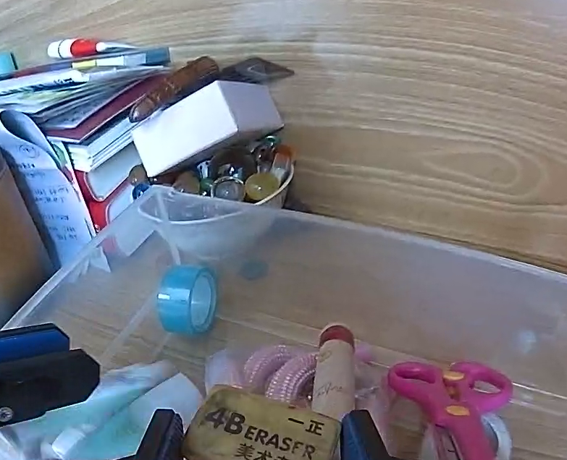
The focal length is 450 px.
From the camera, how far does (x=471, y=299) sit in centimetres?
18.7

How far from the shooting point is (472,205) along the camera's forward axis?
289 mm

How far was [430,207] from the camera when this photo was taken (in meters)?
0.303

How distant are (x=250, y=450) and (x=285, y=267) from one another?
0.127 metres

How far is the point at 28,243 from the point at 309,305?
0.607 feet

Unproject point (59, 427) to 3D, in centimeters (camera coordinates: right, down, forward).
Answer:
(-8.5, 7.2, 14.1)

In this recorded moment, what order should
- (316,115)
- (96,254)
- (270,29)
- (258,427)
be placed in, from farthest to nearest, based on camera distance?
(316,115) > (270,29) > (96,254) > (258,427)

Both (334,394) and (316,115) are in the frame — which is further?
(316,115)

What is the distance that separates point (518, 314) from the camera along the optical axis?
0.180 meters

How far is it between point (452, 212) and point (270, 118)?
13.9 centimetres

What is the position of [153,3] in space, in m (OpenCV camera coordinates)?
(-0.092, -0.173, 0.295)

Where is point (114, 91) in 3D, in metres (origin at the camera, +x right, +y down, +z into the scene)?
(-0.105, -0.093, 0.265)

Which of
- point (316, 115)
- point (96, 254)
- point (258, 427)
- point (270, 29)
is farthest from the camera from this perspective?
point (316, 115)

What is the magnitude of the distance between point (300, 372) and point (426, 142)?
181 mm

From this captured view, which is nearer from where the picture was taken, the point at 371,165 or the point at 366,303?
the point at 366,303

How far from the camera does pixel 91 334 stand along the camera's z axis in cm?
20.5

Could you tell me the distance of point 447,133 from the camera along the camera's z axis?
272 millimetres

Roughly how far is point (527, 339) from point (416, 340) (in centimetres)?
5.8

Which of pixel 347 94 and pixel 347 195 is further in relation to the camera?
pixel 347 195

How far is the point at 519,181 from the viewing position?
0.874 feet

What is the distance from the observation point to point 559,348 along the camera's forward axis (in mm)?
178

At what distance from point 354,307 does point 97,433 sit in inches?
5.40

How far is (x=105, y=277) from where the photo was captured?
0.689ft
